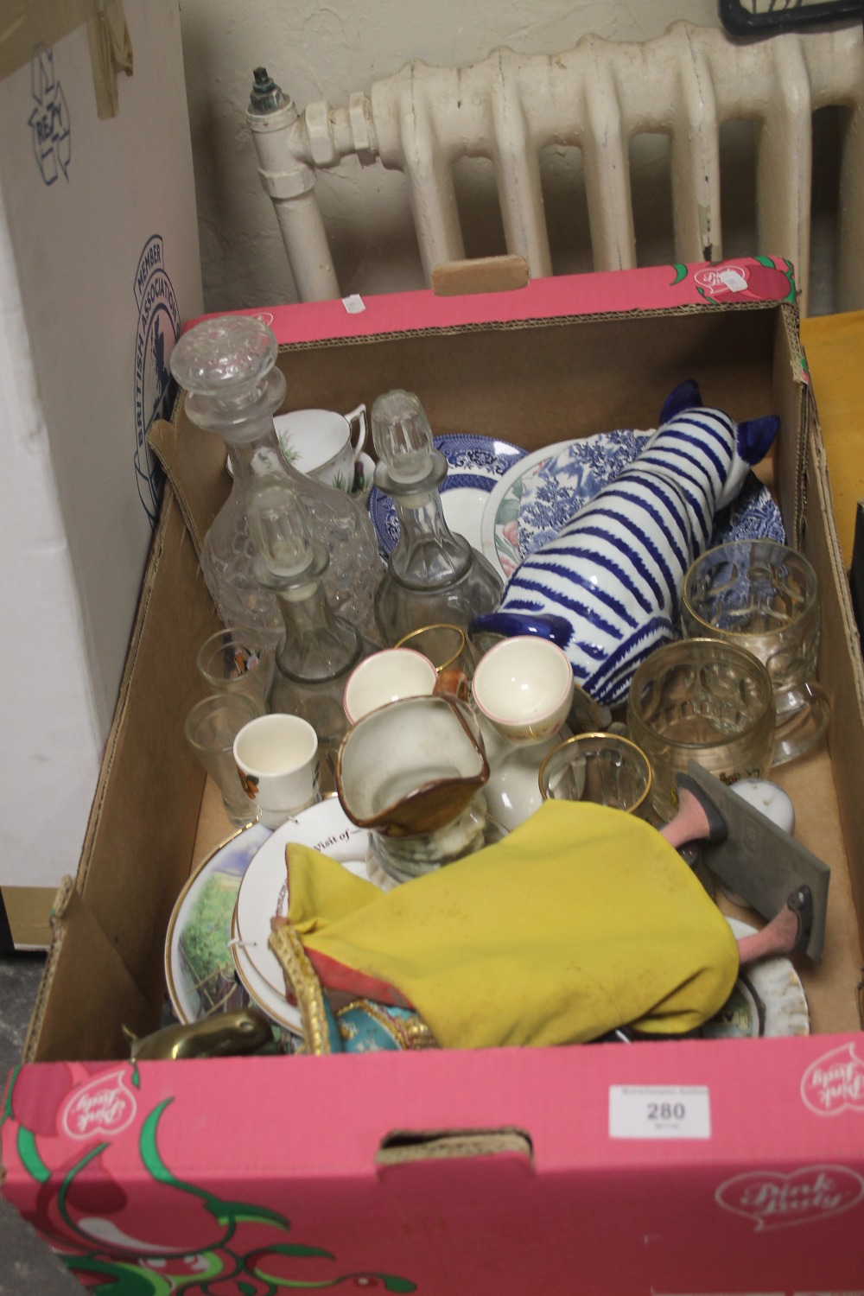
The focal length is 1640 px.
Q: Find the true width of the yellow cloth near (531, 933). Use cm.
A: Roughly 11.0 centimetres
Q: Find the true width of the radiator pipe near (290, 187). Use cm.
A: Roughly 3.6 centimetres
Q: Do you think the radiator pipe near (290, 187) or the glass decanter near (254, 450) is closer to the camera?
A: The glass decanter
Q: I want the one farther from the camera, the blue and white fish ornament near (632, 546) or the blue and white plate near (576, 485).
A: The blue and white plate
